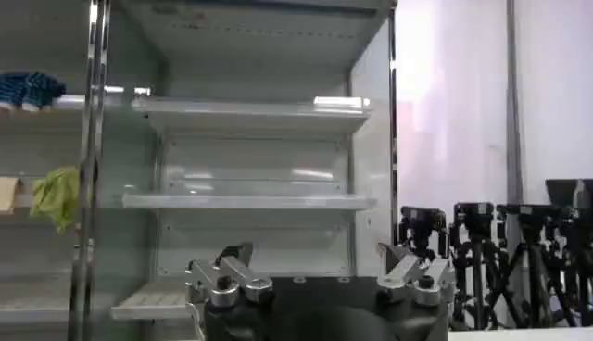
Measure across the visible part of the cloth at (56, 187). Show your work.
Actual size ≈ 17.6 cm
Opposite edges: (52, 221), (59, 169)
Size in pixels = √((59 − 52)² + (221 − 169)²) = 52 px
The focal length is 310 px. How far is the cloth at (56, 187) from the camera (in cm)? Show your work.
Distance from the camera = focal length × actual size / size in pixels = 310 × 17.6 / 52 = 104.9 cm
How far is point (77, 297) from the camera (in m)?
0.886
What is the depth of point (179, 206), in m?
1.055
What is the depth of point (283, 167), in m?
1.495
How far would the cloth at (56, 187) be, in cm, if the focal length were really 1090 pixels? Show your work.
Distance from the camera = focal length × actual size / size in pixels = 1090 × 17.6 / 52 = 368.9 cm
